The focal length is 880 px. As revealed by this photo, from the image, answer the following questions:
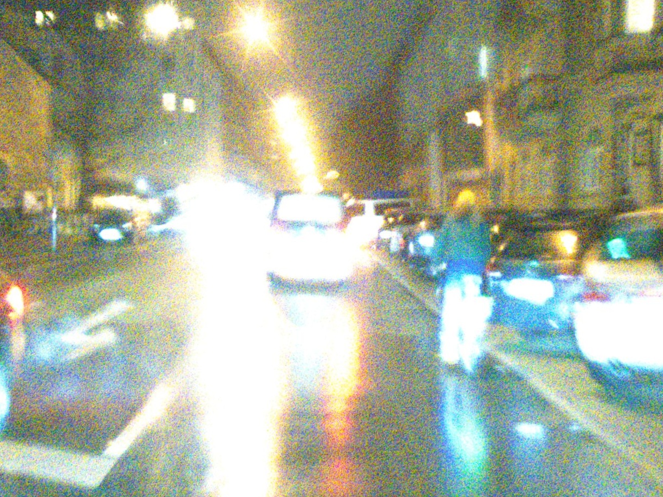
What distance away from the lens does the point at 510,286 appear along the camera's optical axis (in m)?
9.91

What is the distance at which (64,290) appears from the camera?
51.9 ft

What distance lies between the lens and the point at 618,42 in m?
22.8

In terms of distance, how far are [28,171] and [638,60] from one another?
2861 cm

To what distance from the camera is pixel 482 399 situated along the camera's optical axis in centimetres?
871

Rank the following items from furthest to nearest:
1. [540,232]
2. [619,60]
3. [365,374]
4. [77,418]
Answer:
1. [619,60]
2. [540,232]
3. [365,374]
4. [77,418]

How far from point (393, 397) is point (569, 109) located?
23.8 metres

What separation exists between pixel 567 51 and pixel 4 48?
24.6m

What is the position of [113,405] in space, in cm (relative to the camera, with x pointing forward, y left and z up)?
(705, 174, -119)

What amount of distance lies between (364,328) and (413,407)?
4.99 metres

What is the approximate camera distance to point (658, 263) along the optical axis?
276 inches

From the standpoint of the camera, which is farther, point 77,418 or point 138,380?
point 138,380

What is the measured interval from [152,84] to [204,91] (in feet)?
14.9

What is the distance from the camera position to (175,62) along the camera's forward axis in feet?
249

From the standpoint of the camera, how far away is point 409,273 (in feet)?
64.8

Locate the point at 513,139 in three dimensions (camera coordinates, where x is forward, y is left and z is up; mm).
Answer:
(36143, -7496, 4301)

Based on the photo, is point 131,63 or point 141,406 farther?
point 131,63

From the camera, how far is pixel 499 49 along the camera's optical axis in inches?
1747

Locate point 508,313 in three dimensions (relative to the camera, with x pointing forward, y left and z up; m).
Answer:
(9.73, -1.95, -0.68)

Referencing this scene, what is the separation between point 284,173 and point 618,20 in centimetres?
4062

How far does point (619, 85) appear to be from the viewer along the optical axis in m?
22.9

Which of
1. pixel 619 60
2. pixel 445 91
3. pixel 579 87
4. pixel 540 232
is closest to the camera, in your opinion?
pixel 540 232

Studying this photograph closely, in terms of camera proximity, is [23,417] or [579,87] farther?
[579,87]
